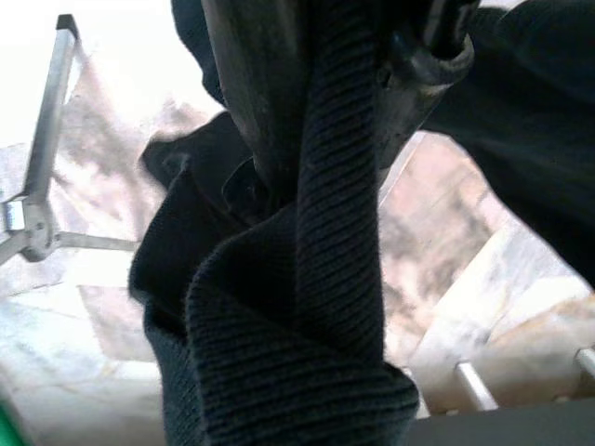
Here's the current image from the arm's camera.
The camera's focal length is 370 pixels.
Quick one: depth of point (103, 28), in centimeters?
about 62.5cm
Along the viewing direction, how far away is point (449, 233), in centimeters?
about 93.2cm
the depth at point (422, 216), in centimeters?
about 90.0cm
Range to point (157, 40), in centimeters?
about 64.2cm
